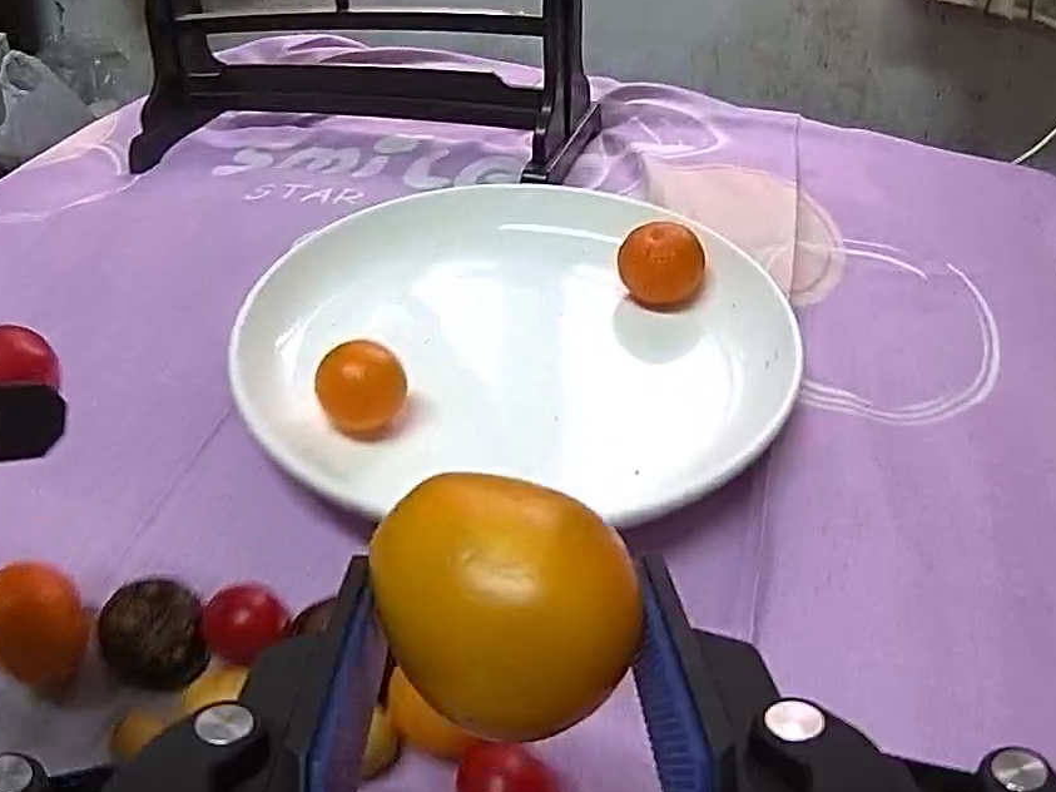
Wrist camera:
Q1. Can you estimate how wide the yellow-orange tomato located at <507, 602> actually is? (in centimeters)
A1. It's about 3.8 centimeters across.

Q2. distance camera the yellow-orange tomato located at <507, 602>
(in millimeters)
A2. Approximately 99 millimeters.

